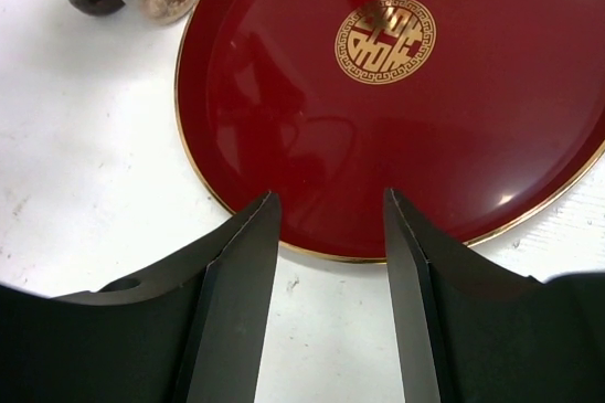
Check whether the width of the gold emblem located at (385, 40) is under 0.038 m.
No.
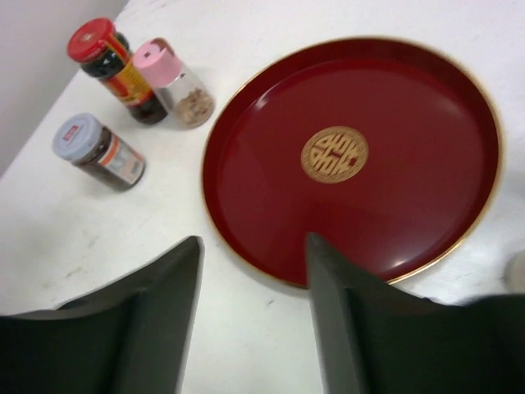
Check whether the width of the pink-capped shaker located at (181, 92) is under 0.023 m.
No.
